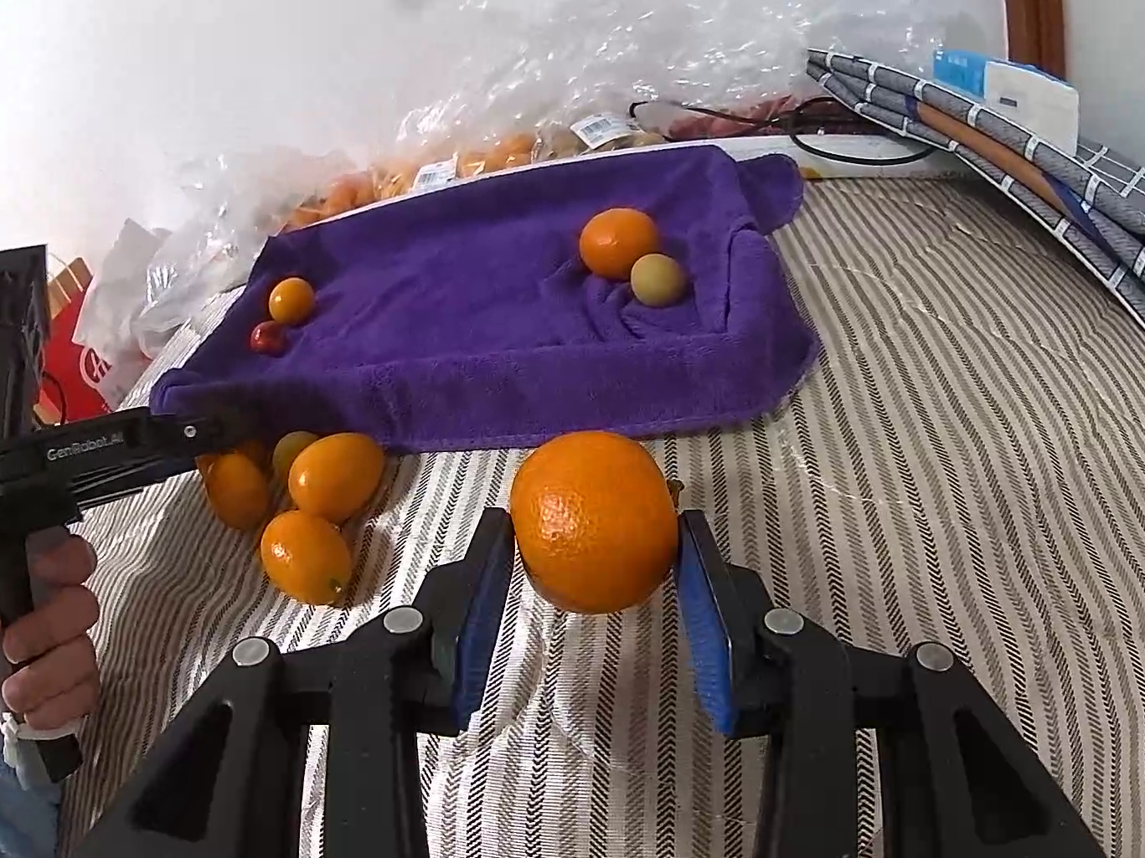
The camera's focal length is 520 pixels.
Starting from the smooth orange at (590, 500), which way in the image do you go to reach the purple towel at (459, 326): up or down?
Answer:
up
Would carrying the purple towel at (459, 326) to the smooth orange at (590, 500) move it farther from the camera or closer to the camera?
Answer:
closer
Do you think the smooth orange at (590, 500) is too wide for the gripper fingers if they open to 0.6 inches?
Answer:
yes
